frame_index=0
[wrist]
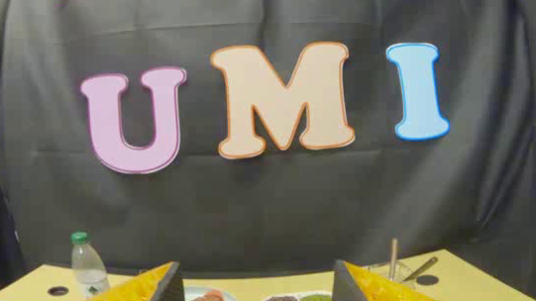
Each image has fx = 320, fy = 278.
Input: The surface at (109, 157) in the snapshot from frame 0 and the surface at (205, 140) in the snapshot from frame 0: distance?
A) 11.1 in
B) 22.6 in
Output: A) 11.1 in
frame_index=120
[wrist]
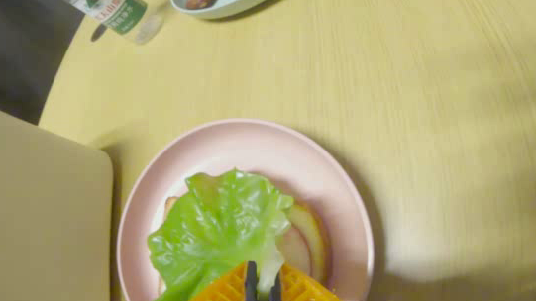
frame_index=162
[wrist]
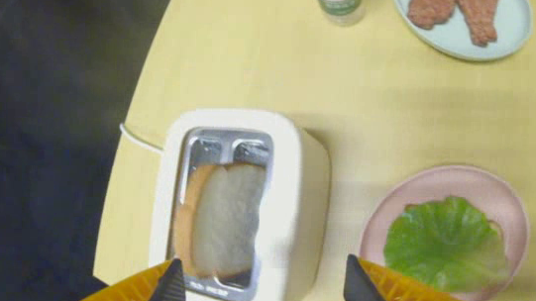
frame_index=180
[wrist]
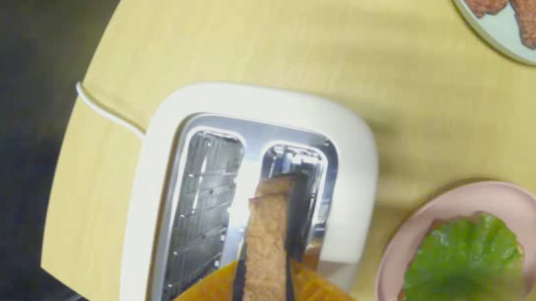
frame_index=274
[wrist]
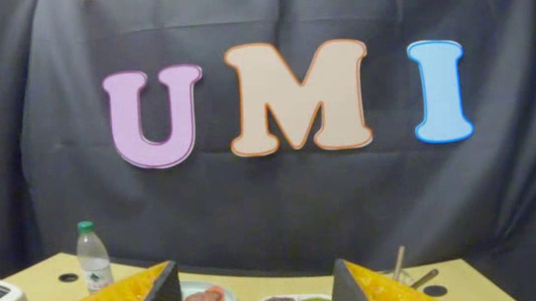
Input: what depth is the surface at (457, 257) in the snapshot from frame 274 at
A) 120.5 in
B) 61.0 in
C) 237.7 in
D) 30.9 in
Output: D) 30.9 in
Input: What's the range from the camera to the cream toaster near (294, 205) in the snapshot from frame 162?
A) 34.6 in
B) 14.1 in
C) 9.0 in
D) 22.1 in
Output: C) 9.0 in
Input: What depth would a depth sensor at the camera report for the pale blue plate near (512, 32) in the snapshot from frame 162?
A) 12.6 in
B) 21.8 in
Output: A) 12.6 in
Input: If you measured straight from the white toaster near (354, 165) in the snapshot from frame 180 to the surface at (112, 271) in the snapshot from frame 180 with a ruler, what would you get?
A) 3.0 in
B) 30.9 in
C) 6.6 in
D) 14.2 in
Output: D) 14.2 in
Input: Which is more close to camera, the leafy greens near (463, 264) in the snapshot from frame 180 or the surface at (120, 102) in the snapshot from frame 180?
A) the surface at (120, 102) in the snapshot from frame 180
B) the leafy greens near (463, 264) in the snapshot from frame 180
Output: B) the leafy greens near (463, 264) in the snapshot from frame 180
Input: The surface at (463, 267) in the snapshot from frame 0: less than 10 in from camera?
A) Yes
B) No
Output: B) No
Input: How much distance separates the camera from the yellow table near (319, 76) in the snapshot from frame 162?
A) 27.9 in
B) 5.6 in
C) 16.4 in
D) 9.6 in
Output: C) 16.4 in
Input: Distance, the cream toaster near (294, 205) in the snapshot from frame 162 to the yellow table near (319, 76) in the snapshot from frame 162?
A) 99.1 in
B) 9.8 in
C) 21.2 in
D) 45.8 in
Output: B) 9.8 in
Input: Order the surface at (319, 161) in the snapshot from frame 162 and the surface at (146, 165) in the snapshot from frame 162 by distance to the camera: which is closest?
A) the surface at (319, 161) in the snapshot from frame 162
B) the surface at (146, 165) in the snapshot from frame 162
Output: A) the surface at (319, 161) in the snapshot from frame 162
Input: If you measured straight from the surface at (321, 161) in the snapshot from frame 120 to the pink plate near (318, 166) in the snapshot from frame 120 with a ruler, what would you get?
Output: 0.2 in.
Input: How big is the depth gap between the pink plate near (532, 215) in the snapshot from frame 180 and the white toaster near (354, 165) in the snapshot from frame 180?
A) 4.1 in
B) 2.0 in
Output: A) 4.1 in
